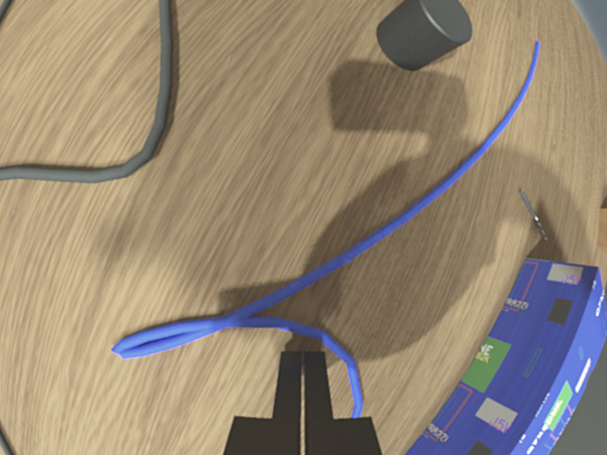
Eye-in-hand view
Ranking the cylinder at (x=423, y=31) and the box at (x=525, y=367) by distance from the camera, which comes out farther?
the box
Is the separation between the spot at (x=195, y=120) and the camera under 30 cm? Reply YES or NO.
YES
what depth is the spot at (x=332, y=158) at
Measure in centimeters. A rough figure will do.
13 cm or so.
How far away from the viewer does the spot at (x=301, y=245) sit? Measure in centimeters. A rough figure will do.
The camera is 12 cm from the spot at (x=301, y=245).
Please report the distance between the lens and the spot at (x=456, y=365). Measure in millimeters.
It's 160 mm away.
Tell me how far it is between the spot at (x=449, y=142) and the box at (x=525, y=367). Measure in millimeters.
It's about 140 mm.
